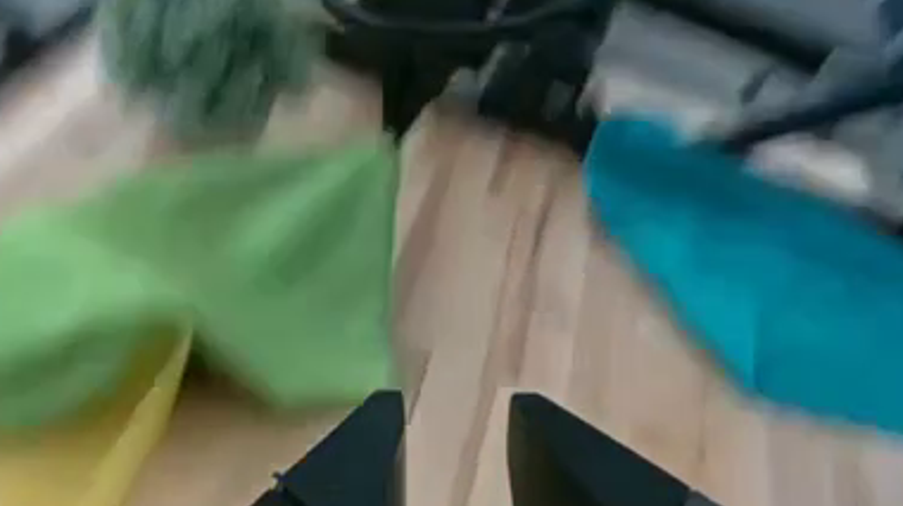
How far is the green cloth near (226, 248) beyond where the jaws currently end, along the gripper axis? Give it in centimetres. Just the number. 29.2
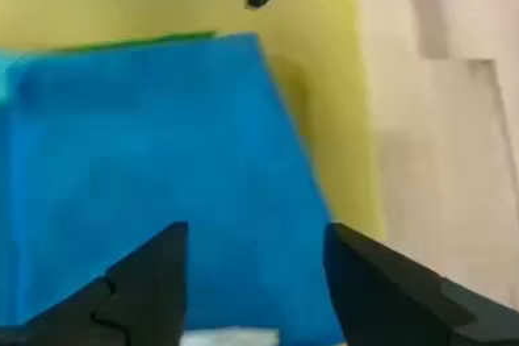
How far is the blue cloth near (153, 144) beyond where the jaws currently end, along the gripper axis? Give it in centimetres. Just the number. 7.7
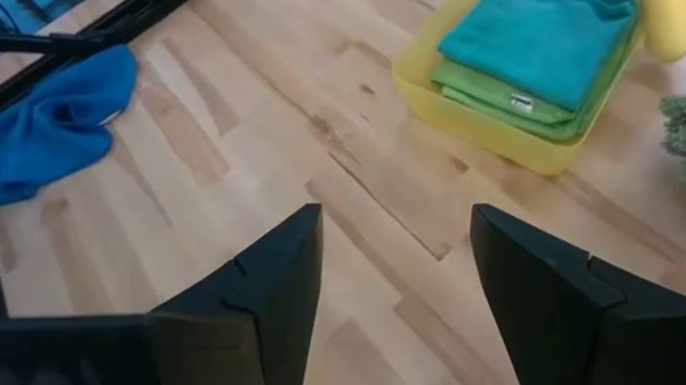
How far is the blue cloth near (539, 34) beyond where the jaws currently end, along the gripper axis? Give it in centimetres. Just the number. 36.1
